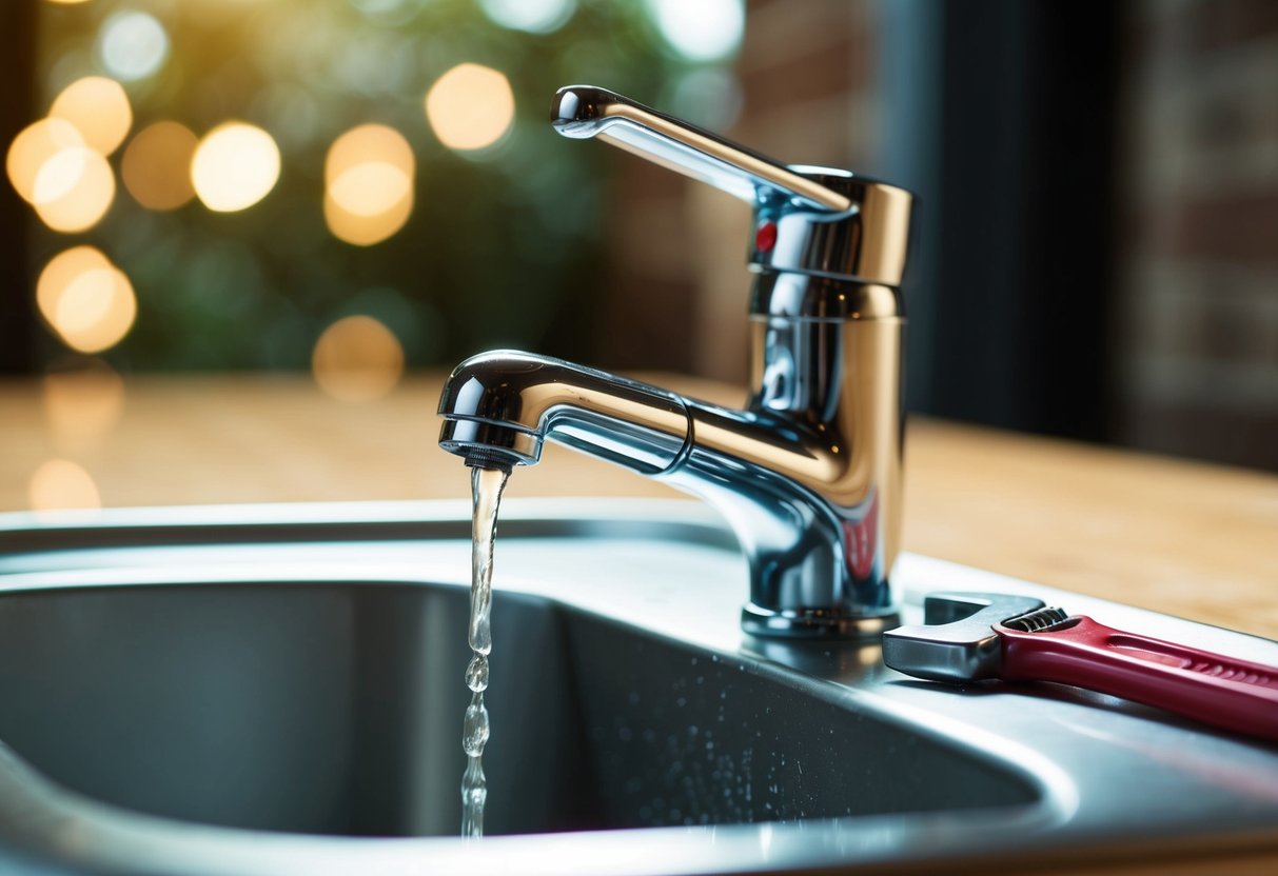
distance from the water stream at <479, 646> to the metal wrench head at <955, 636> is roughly 14.6 centimeters
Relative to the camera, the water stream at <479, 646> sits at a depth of 68.6 centimeters.
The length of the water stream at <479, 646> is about 11.2 centimeters.
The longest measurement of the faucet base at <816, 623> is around 5.1 centimeters.
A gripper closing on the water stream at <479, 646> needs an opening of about 0.6 centimeters.
